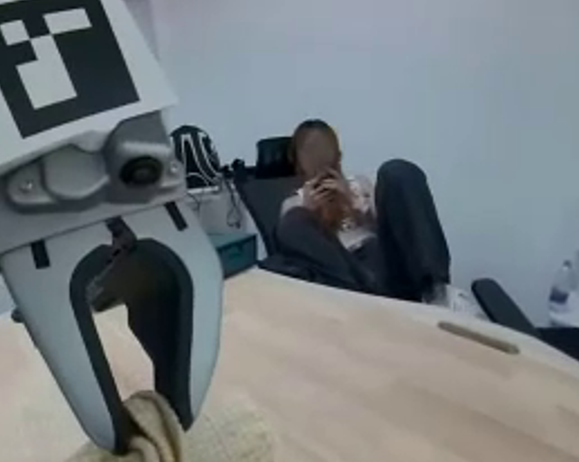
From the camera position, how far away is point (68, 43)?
0.352ft

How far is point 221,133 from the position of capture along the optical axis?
2.677m

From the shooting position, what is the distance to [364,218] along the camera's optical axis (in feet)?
4.249

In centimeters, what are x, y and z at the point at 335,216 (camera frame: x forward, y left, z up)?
(123.9, -15.7, 5.1)

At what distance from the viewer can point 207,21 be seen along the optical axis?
8.325 feet

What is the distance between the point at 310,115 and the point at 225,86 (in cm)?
75.7

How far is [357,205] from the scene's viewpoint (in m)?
1.309

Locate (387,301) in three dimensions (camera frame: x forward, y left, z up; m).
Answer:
(0.570, -0.162, -0.109)

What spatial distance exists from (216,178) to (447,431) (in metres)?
2.111

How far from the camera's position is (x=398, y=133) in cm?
193.5

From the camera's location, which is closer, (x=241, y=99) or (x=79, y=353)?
(x=79, y=353)

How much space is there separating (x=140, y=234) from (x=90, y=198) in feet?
0.097

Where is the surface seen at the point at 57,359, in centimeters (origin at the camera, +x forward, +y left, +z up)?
(10.3, 8.9, -4.7)

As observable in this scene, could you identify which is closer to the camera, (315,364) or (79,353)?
(79,353)

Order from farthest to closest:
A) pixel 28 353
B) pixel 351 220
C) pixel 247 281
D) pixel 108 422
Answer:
pixel 351 220
pixel 247 281
pixel 28 353
pixel 108 422

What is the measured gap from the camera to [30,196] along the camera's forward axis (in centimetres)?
10.7

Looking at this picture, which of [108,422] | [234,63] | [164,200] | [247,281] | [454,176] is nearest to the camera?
[108,422]

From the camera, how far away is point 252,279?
667 mm

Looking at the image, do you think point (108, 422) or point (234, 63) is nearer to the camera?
point (108, 422)

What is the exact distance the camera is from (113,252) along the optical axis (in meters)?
0.152

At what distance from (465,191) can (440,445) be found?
171.0 cm

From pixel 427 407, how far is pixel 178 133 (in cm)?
215.6

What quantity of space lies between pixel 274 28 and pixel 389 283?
1.925 meters
